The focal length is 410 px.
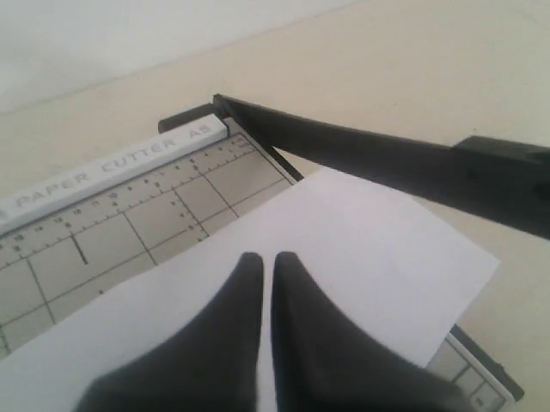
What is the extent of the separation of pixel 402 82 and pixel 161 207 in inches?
10.43

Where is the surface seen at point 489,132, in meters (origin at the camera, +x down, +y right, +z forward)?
(-0.045, 0.181, 0.344)

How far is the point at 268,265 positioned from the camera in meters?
0.10

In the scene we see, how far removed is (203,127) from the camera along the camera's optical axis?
0.27m

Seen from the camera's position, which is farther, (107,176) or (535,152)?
(107,176)

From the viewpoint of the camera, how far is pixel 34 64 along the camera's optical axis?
32.8 cm

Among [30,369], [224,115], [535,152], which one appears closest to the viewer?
[535,152]

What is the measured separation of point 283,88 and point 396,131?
0.354 ft

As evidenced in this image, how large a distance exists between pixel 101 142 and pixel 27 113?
74 millimetres

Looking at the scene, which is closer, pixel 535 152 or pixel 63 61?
pixel 535 152

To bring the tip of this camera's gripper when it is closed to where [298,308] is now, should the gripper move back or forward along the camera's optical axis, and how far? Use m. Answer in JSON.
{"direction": "back", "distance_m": 0.038}

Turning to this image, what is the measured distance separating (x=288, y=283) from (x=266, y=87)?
0.998 ft

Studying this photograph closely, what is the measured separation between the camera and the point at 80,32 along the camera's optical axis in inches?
13.07

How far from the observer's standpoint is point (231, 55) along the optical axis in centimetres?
41.0

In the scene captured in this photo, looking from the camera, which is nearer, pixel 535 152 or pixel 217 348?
pixel 217 348

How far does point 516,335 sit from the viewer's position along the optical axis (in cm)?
23.0

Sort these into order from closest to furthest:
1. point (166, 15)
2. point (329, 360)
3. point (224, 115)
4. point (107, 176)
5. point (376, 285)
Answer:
point (329, 360), point (376, 285), point (107, 176), point (224, 115), point (166, 15)

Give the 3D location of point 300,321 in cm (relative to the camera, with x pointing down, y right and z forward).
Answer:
(2.5, 0.6, 7.8)

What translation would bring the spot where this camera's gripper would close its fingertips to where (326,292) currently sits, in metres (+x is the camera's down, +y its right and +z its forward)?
(0.022, 0.028, 0.079)

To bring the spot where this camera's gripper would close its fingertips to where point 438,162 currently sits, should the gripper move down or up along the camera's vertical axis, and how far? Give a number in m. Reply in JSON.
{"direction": "up", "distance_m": 0.038}

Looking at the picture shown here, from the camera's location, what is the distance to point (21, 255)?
209 millimetres

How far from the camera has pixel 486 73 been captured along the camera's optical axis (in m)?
0.40

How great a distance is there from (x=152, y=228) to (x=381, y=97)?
24.4cm

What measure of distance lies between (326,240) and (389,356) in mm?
156

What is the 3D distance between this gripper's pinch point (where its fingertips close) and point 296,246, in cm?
9.7

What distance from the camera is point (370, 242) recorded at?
220 millimetres

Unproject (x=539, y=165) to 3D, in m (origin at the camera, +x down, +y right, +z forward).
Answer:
(-0.007, 0.088, 0.135)
